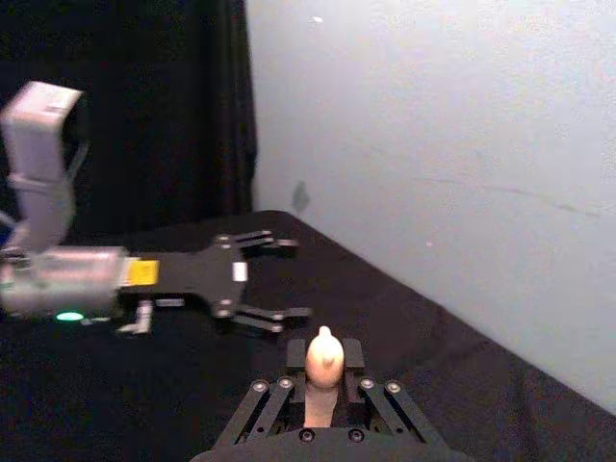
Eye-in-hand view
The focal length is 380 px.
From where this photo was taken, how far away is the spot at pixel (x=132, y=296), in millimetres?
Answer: 289 millimetres
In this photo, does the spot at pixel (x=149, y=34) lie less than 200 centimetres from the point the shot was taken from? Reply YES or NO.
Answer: YES
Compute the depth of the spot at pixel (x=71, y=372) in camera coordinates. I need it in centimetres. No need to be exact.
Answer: 38 centimetres
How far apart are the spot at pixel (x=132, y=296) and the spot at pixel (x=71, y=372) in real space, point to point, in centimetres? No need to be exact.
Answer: 17 centimetres
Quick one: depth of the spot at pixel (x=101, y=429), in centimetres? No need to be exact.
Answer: 32 centimetres
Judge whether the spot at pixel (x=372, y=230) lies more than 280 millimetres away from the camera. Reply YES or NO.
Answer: YES
